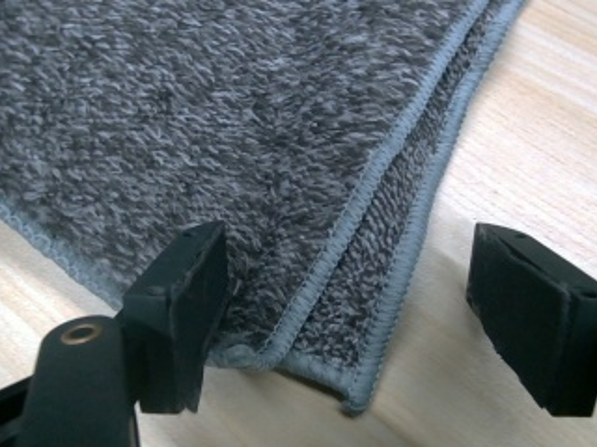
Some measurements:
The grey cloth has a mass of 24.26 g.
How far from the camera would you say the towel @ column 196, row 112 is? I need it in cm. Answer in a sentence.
In camera coordinates, the towel @ column 196, row 112 has a depth of 11.2 centimetres.
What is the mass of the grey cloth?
The grey cloth has a mass of 24.26 g.
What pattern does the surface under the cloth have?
Light wood grain
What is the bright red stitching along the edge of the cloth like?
The stitching along the cloth's edge isn't red; it is a greyish blue.
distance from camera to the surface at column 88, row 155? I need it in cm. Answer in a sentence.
The depth at the surface at column 88, row 155 is 10.7 centimetres.
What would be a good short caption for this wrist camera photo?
Folded cloth between gripper fingers
